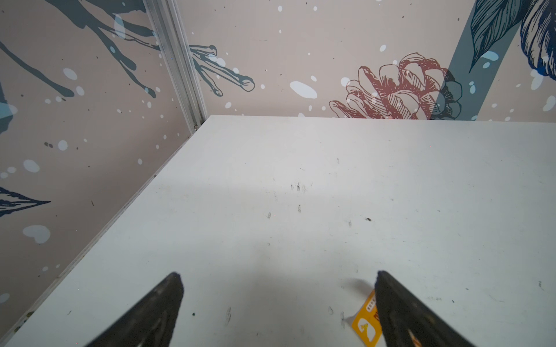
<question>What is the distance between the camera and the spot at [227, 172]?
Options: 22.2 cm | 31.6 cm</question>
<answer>31.6 cm</answer>
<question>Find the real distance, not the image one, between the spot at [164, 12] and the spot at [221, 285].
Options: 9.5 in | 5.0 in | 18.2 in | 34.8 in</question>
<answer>18.2 in</answer>
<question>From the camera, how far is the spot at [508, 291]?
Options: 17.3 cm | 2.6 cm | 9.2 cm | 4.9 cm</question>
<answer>17.3 cm</answer>
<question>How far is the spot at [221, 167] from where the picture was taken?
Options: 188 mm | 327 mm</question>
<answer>327 mm</answer>
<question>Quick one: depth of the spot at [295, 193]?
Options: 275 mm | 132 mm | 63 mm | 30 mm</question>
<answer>275 mm</answer>
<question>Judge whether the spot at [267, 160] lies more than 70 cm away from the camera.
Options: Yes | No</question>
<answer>No</answer>
